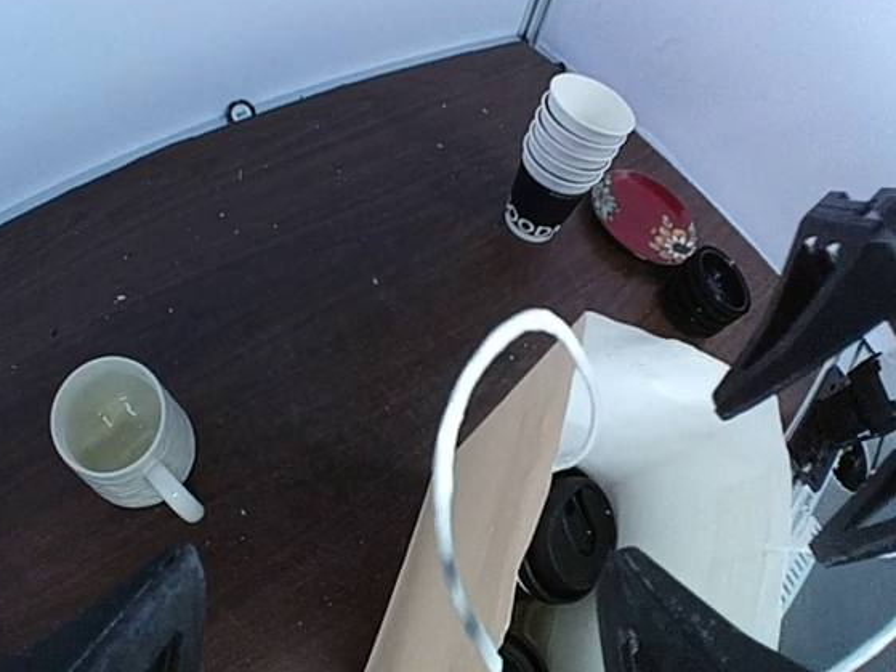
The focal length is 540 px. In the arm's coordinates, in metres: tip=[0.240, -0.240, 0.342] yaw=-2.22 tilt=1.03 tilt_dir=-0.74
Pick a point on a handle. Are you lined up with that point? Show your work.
Handle: at (167, 486)
Spot straight below the gripper: (338, 613)
Gap right in the image ≈ -0.123 m
Gap up in the image ≈ 0.073 m
Image right, in the arm's axes = (cos(yaw), sin(yaw)) = (cos(-2.22), sin(-2.22)) = (-0.605, -0.797)
Image up, in the arm's axes = (-sin(yaw), cos(yaw)) = (0.797, -0.605)
Move = gap right · image right + gap up · image up = -0.123 · (-0.605, -0.797) + 0.073 · (0.797, -0.605) = (0.133, 0.054) m
Goal = tip + move = (0.240, -0.240) + (0.133, 0.054) = (0.373, -0.186) m
Distance to move = √(0.133² + 0.054²) = 0.144 m
Lined up (within 0.02 m)? 0.144 ≥ 0.02, so no
